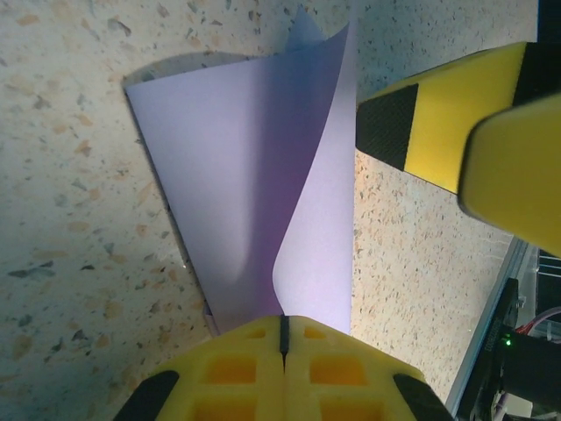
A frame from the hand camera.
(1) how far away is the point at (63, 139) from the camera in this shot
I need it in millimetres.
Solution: approx. 64 millimetres
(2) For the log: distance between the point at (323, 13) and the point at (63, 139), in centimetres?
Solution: approx. 9 centimetres
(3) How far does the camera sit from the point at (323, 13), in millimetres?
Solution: approx. 116 millimetres
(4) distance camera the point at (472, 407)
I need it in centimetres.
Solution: approx. 30 centimetres
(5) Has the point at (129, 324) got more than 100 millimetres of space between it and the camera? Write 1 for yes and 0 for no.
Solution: 0
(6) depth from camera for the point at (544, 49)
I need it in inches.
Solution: approx. 4 inches
